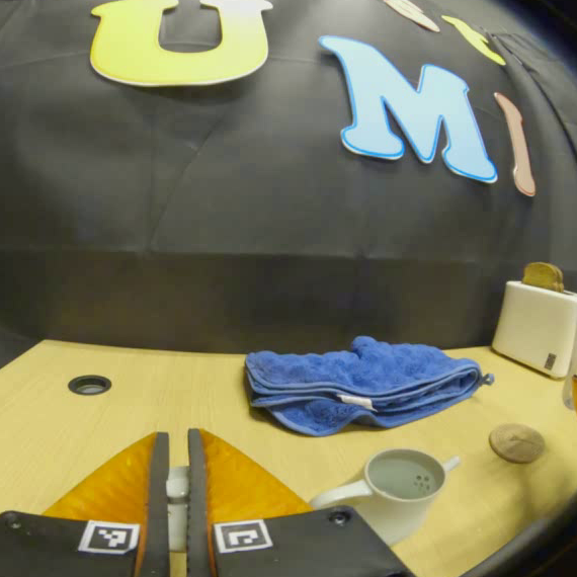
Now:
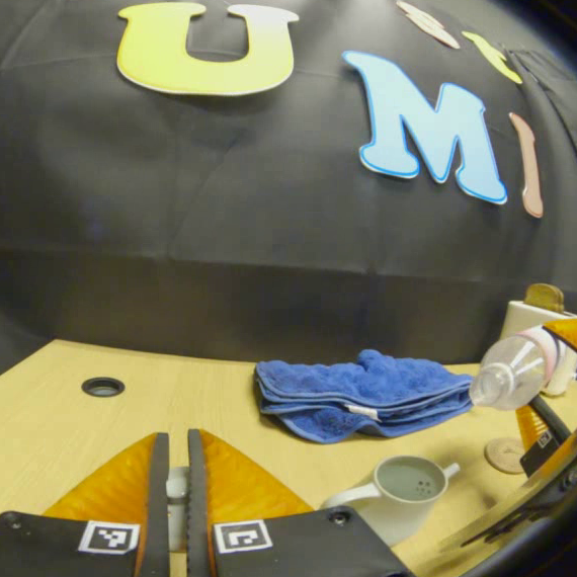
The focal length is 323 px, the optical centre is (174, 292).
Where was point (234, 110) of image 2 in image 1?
[209, 100]
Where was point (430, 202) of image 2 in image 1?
[418, 183]
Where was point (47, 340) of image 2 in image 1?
[35, 341]
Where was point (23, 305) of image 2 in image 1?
[10, 307]
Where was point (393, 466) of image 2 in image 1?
[386, 460]
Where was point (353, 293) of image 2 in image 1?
[343, 279]
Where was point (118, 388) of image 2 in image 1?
[105, 385]
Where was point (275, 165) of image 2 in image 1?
[254, 152]
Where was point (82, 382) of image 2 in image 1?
[69, 380]
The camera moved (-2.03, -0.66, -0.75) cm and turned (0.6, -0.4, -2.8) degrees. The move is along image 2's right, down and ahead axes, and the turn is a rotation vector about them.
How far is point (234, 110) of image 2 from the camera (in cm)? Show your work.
Match in image 1: (209, 100)
Lens distortion: too large to triangulate
Estimated depth: about 44.4 cm
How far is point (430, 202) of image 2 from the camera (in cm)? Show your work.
Match in image 1: (418, 183)
Lens distortion: too large to triangulate
Estimated depth: about 41.6 cm
